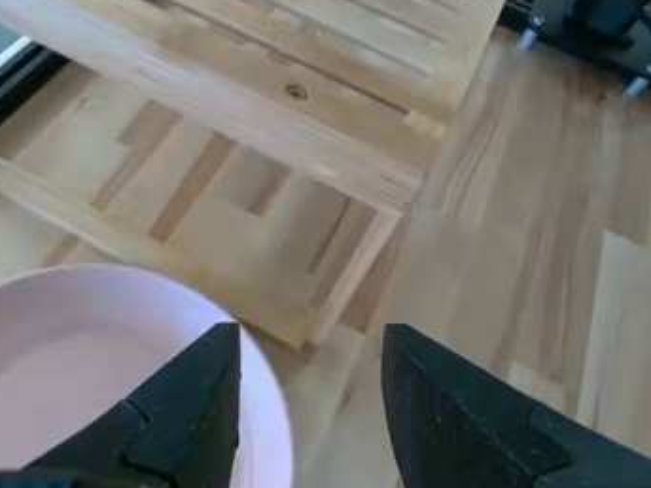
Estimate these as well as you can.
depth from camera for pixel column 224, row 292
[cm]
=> Approx. 36.2 centimeters.
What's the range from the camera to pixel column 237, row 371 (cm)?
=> Approx. 9.2 centimeters.
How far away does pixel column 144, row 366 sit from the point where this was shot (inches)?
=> Approx. 12.9 inches.
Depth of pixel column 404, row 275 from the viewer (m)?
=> Approx. 0.407 meters.
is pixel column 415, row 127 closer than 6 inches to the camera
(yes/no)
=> No.
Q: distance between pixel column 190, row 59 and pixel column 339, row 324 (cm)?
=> Approx. 19.9 centimeters.
